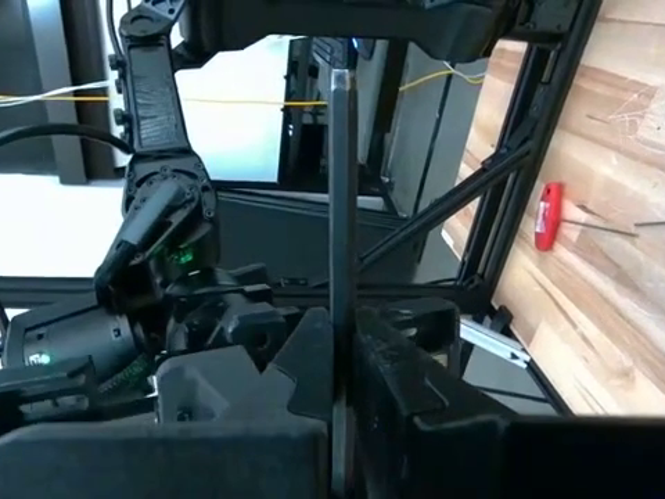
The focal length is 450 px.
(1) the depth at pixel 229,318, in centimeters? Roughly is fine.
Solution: about 19 centimeters
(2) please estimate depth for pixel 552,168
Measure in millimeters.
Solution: about 537 millimeters
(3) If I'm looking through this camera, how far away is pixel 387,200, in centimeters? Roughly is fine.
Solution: about 324 centimeters
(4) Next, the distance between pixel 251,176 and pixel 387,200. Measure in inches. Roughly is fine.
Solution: about 38 inches
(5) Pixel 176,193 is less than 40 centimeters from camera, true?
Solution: yes
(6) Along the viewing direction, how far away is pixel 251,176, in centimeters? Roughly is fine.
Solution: about 297 centimeters
